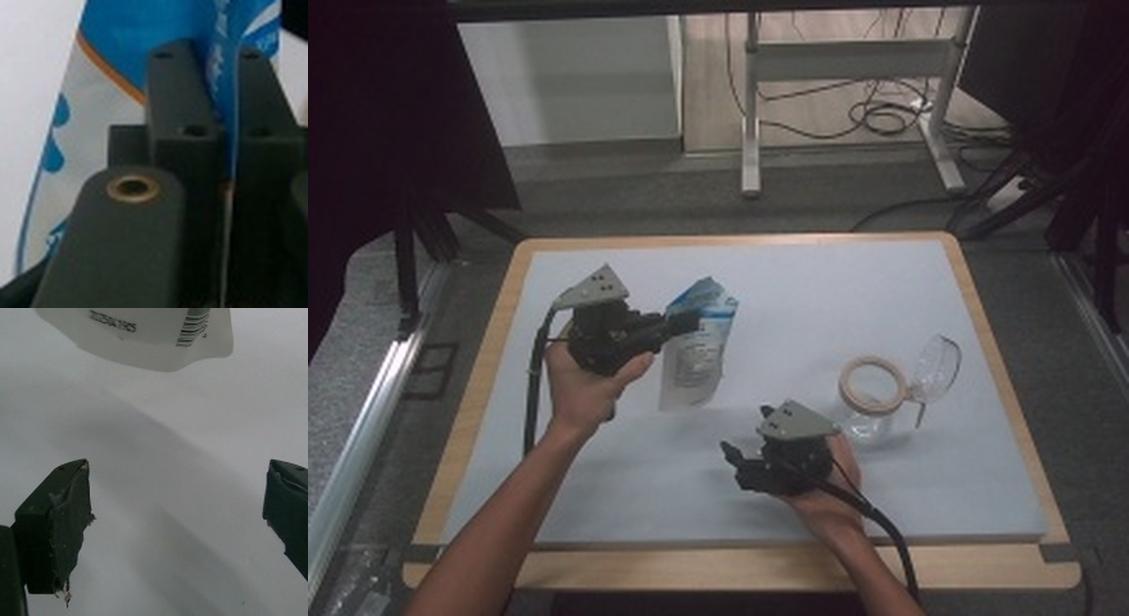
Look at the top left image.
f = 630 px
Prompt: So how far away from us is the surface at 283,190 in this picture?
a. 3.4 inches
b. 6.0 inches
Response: a

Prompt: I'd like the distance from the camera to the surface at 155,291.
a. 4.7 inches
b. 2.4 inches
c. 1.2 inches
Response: b

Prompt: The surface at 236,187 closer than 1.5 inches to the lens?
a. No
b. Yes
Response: a

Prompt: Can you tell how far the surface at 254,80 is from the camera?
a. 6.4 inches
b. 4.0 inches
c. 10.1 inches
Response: b

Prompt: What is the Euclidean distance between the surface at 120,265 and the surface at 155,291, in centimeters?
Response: 0.5 centimeters.

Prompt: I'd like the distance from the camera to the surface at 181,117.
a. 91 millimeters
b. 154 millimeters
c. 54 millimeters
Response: a

